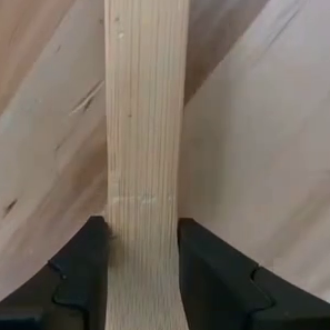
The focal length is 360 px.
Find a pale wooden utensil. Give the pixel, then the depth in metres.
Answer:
(146, 106), 0.091 metres

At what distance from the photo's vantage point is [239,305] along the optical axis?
0.205 feet

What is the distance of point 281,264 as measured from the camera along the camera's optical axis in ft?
0.420

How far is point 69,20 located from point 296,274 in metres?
0.111

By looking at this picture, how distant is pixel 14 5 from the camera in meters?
0.099

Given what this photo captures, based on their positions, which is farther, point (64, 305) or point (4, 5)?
point (4, 5)

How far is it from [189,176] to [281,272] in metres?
0.048

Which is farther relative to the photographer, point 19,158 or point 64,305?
point 19,158

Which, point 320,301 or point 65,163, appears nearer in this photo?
point 320,301

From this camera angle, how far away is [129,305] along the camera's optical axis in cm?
10.4

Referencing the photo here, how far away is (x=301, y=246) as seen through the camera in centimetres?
12.7

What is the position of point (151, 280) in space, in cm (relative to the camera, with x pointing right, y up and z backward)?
(-0.4, -3.3, -10.3)

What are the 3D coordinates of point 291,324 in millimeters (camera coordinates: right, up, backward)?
(16, -21, -49)

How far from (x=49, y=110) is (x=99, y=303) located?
6.0 cm

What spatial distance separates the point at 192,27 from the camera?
106 millimetres

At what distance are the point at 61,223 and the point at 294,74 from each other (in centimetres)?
8.5

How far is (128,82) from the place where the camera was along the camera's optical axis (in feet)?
0.295

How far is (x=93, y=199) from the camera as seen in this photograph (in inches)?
4.56
